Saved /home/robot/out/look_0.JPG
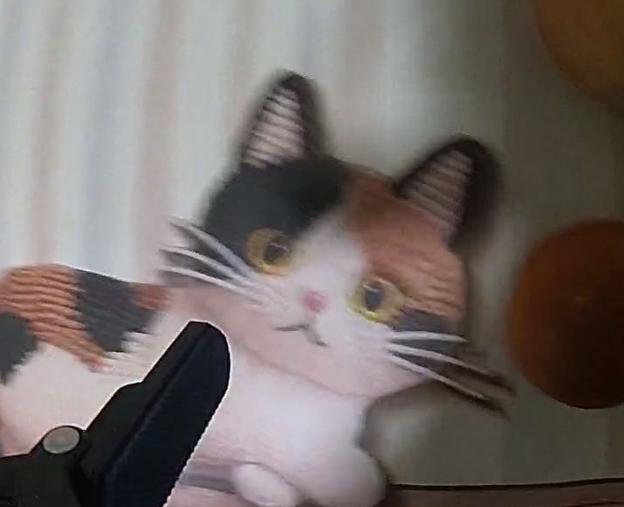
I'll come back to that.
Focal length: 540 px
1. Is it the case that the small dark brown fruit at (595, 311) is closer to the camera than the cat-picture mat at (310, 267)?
Yes
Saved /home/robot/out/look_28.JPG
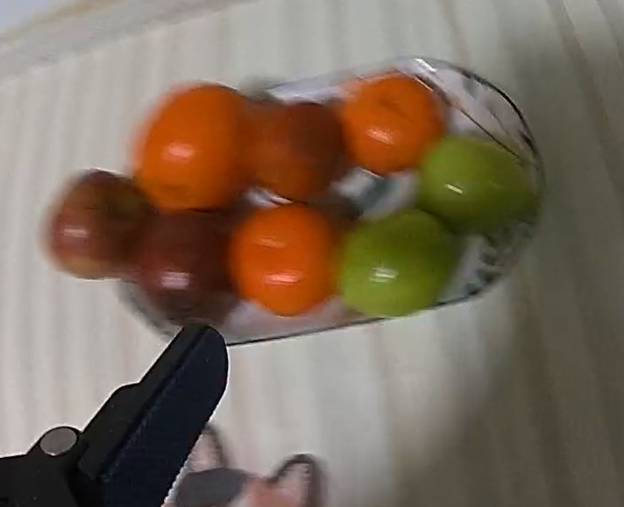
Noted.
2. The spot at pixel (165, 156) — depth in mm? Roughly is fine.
294 mm
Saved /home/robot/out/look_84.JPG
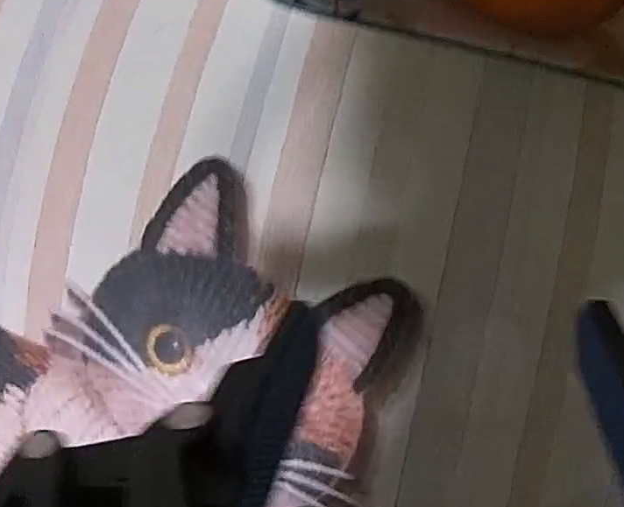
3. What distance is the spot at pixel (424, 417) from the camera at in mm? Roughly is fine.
167 mm
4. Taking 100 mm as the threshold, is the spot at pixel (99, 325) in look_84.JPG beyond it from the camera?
Yes
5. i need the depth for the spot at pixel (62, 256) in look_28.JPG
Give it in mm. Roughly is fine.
292 mm
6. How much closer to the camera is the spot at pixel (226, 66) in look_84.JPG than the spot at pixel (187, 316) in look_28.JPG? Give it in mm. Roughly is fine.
126 mm
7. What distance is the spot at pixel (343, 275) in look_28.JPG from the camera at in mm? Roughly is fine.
266 mm
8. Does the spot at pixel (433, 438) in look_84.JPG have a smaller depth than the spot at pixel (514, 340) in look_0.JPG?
No
